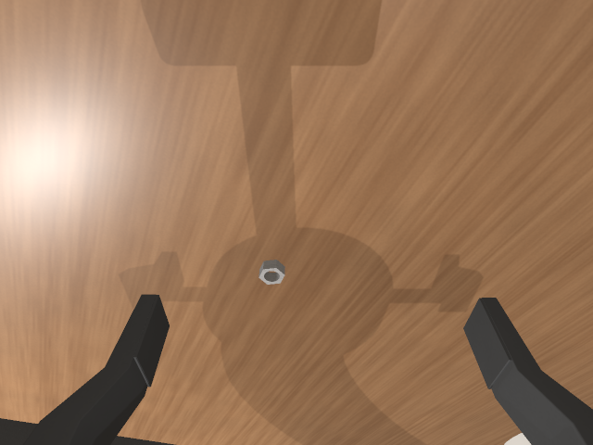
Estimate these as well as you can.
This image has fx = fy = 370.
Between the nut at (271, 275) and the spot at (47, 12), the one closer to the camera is the spot at (47, 12).
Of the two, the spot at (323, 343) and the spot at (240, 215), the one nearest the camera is the spot at (240, 215).
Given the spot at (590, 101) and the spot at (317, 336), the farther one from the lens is the spot at (317, 336).
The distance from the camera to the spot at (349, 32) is 9.9 cm.
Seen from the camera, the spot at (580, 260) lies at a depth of 15.6 cm.
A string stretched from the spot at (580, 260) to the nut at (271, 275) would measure 13.2 cm.
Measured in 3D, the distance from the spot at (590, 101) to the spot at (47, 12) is 15.6 cm.
